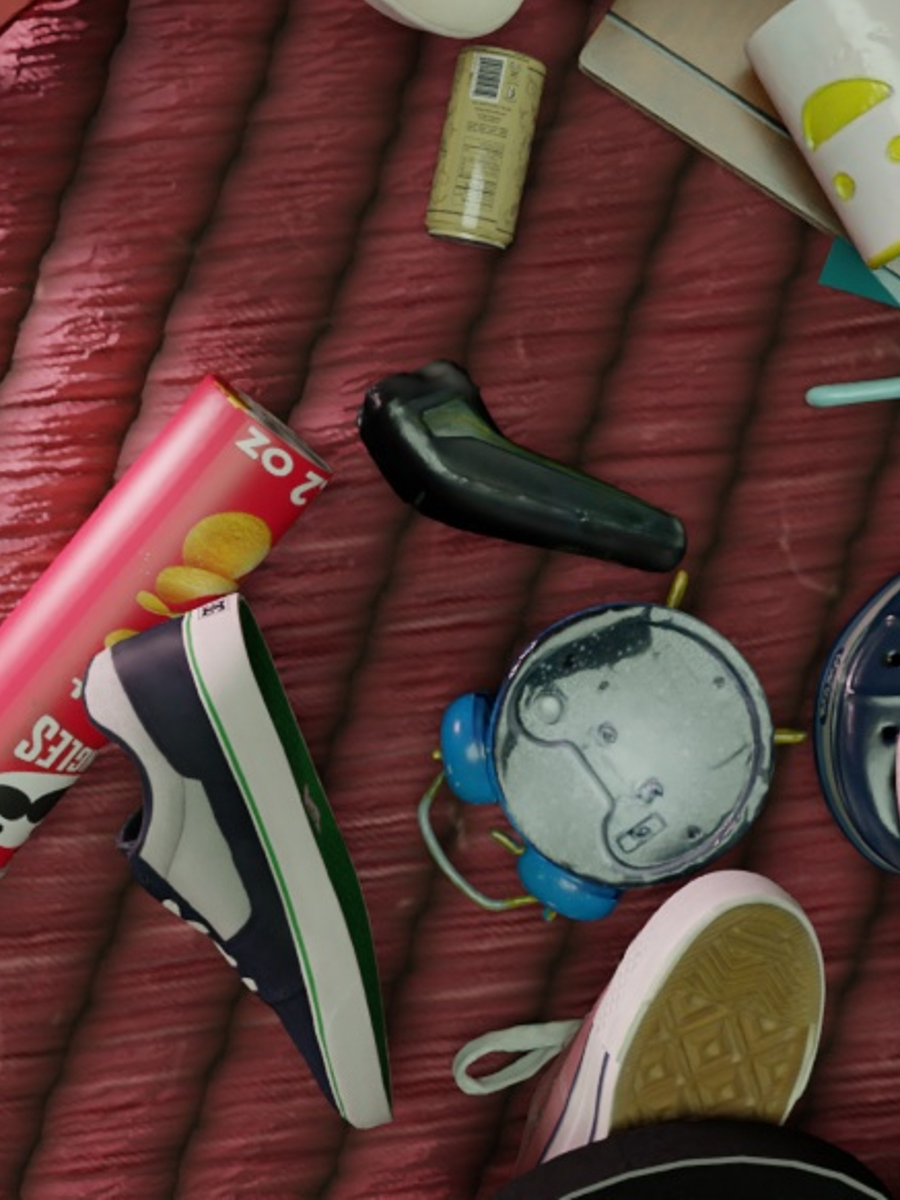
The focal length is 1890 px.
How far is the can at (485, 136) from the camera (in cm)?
80.1
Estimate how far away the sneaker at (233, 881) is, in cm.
77.0
